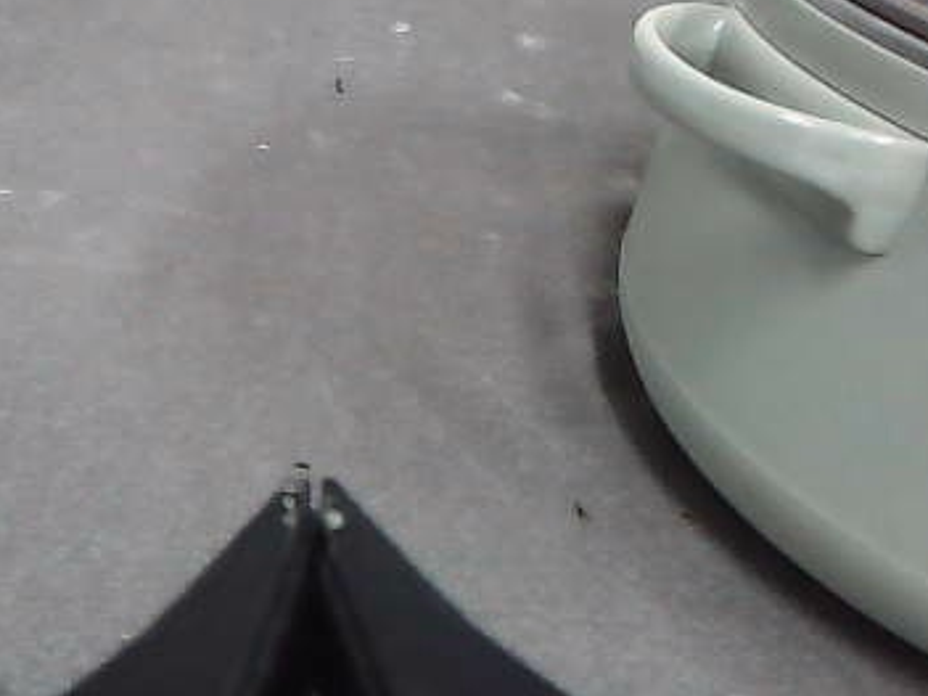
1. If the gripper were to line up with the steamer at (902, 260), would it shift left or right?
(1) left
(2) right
2
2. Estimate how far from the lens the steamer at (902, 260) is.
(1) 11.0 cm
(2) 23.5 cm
2
